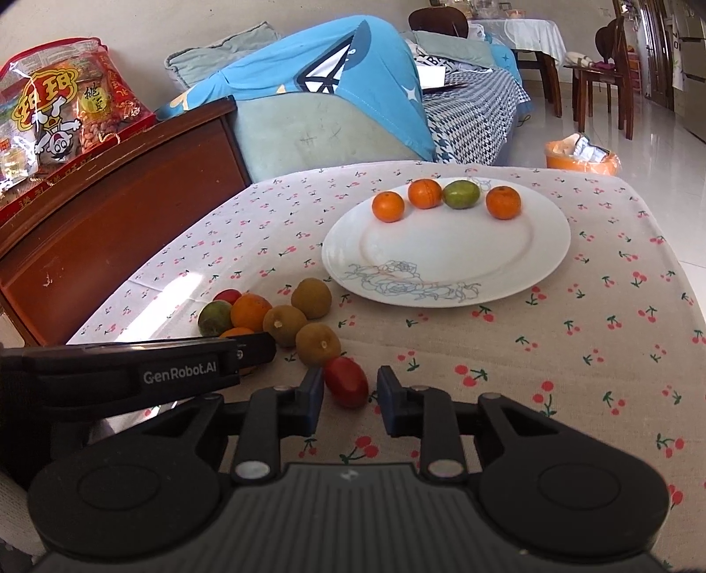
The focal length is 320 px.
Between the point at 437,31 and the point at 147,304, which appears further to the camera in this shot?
the point at 437,31

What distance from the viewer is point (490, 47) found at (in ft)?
4.300

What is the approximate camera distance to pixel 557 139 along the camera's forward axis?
1.384m

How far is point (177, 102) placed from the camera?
53.0 centimetres

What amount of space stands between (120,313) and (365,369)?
29.9 cm

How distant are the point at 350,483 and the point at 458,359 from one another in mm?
130

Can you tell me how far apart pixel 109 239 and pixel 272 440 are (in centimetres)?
43.3

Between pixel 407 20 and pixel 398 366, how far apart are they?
233.6 cm

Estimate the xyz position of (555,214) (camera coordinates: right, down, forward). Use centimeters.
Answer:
(17.0, -6.7, 22.5)

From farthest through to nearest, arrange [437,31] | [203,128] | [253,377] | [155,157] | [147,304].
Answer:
1. [437,31]
2. [203,128]
3. [155,157]
4. [147,304]
5. [253,377]

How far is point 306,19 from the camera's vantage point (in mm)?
995

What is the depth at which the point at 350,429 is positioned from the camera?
153mm

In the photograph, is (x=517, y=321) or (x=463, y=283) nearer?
(x=517, y=321)

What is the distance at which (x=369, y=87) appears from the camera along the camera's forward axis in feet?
1.184

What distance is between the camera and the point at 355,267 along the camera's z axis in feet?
0.799

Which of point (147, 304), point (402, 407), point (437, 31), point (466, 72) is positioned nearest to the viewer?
point (402, 407)

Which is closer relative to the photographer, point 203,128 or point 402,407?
point 402,407

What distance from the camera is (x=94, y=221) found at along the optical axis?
1.078 ft

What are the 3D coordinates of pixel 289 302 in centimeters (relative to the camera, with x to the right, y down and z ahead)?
(-4.5, 0.5, 25.0)

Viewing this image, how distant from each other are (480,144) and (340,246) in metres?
0.668

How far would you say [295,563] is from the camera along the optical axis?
35 mm

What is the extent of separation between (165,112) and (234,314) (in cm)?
63.1

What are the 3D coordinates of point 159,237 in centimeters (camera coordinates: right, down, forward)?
(-27.6, -8.6, 41.9)
